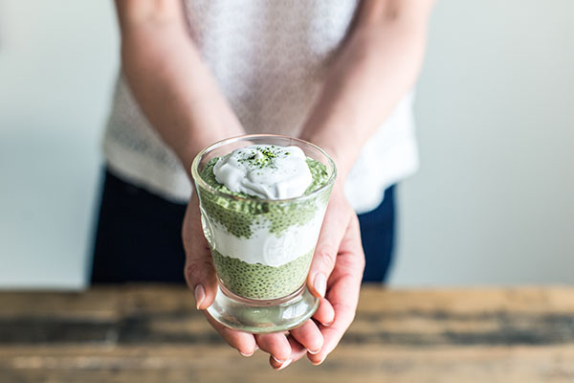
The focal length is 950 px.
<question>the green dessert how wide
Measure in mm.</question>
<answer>68 millimeters.</answer>
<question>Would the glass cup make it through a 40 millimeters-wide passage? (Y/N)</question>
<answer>N.</answer>
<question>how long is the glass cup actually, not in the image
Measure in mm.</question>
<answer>120 millimeters.</answer>
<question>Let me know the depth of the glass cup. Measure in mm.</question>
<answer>561 millimeters.</answer>
